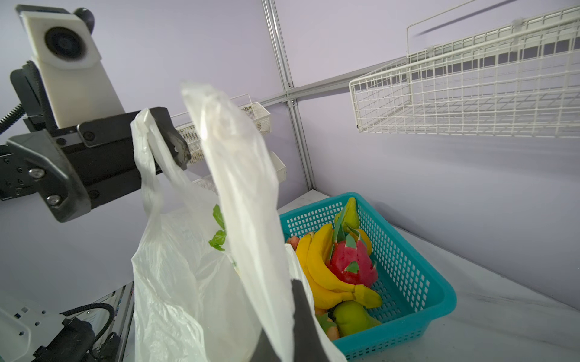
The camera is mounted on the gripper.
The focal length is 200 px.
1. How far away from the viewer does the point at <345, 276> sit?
0.374 m
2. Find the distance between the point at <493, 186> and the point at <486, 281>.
0.170 m
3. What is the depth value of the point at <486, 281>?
0.380 m
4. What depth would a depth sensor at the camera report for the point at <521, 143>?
0.310 m
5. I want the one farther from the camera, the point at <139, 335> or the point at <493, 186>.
the point at <493, 186>
